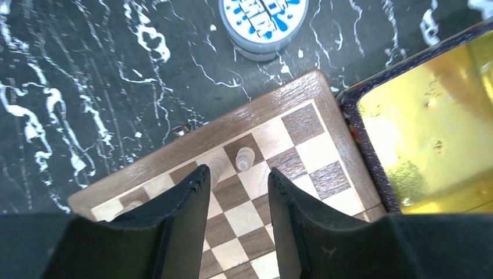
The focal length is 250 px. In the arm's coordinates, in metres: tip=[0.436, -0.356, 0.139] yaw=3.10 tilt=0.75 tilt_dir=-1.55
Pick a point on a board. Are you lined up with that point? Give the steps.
Board: pixel (263, 108)
Going straight down, the gripper lands at: (244, 149)
Gap right in the picture ≈ 0.016 m
Gap up in the picture ≈ 0.037 m
Picture right, in the arm's axes = (cos(yaw), sin(yaw)) = (cos(3.10), sin(3.10)) = (-0.999, 0.042)
Picture up, in the arm's axes = (-sin(yaw), cos(yaw)) = (-0.042, -0.999)
Move = gap right × picture right + gap up × picture up = 0.016 × (-0.999, 0.042) + 0.037 × (-0.042, -0.999) = (-0.018, -0.036) m
Goal = tip + move = (0.436, -0.356) + (-0.018, -0.036) = (0.418, -0.392) m
Distance to move = √((-0.018)² + (-0.036)²) = 0.040 m
Lined up (within 0.02 m)? 0.040 ≥ 0.02, so no
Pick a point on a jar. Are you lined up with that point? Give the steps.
Jar: pixel (263, 24)
Going straight down, the gripper lands at: (244, 149)
Gap right in the picture ≈ 0.015 m
Gap up in the picture ≈ 0.097 m
Picture right, in the arm's axes = (cos(yaw), sin(yaw)) = (cos(3.10), sin(3.10)) = (-0.999, 0.042)
Picture up, in the arm's axes = (-sin(yaw), cos(yaw)) = (-0.042, -0.999)
Move = gap right × picture right + gap up × picture up = 0.015 × (-0.999, 0.042) + 0.097 × (-0.042, -0.999) = (-0.019, -0.096) m
Goal = tip + move = (0.436, -0.356) + (-0.019, -0.096) = (0.417, -0.452) m
Distance to move = √((-0.019)² + (-0.096)²) = 0.098 m
Lined up (within 0.02 m)? 0.098 ≥ 0.02, so no
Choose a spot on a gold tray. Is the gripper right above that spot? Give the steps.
Gold tray: pixel (431, 133)
Going straight down, the gripper lands at: (244, 149)
Gap right in the picture ≈ 0.184 m
Gap up in the picture ≈ 0.013 m
Picture right, in the arm's axes = (cos(yaw), sin(yaw)) = (cos(3.10), sin(3.10)) = (-0.999, 0.042)
Picture up, in the arm's axes = (-sin(yaw), cos(yaw)) = (-0.042, -0.999)
Move = gap right × picture right + gap up × picture up = 0.184 × (-0.999, 0.042) + 0.013 × (-0.042, -0.999) = (-0.184, -0.005) m
Goal = tip + move = (0.436, -0.356) + (-0.184, -0.005) = (0.252, -0.361) m
Distance to move = √((-0.184)² + (-0.005)²) = 0.184 m
Lined up (within 0.02 m)? 0.184 ≥ 0.02, so no
